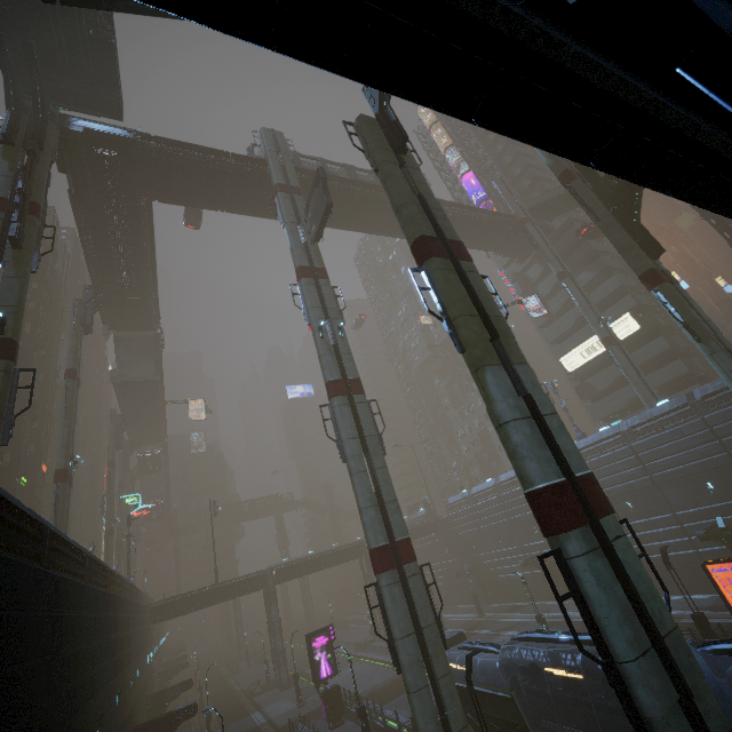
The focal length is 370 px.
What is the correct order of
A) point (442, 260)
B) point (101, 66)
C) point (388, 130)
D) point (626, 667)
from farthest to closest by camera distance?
point (101, 66), point (388, 130), point (442, 260), point (626, 667)

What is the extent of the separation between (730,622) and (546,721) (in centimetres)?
1798

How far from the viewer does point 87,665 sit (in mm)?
12523

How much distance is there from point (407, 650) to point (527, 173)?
60345mm

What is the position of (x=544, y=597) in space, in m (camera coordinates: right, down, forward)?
(20.34, 26.32, 41.59)

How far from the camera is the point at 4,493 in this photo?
8.76m

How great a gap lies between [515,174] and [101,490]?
3609 inches

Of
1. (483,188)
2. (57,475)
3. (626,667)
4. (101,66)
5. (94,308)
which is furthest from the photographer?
(483,188)

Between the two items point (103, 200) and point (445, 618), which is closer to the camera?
point (103, 200)

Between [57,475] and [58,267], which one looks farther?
[58,267]

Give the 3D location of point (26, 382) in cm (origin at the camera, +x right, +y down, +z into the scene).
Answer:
(-3469, 170, 3744)

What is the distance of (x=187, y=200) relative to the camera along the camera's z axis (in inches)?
1275

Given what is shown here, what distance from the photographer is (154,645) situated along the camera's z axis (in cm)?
4812

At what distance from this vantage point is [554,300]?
51375 millimetres

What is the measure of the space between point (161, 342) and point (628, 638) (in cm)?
4986

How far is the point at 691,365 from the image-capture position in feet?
129

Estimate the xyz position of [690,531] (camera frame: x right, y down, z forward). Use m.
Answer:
(26.07, 13.29, 29.42)

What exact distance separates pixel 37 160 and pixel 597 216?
3318 centimetres

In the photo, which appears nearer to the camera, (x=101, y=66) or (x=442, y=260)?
(x=442, y=260)

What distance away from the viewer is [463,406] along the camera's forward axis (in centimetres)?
7181

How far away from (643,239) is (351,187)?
2532 centimetres

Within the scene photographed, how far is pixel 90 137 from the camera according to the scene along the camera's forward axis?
2639cm

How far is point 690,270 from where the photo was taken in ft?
224
